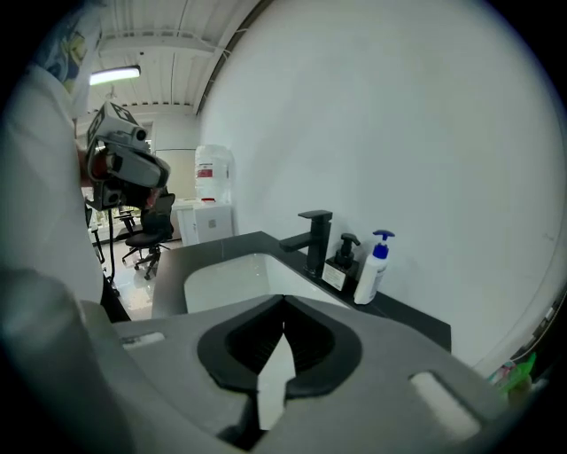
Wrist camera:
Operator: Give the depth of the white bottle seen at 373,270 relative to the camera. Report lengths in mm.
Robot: 243
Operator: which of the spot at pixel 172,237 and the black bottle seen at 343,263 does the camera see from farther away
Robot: spot at pixel 172,237
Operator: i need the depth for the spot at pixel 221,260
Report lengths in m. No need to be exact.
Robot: 0.43
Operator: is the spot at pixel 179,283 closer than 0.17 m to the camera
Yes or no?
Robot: no
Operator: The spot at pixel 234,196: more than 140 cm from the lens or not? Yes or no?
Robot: no
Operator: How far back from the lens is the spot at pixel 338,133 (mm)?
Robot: 326
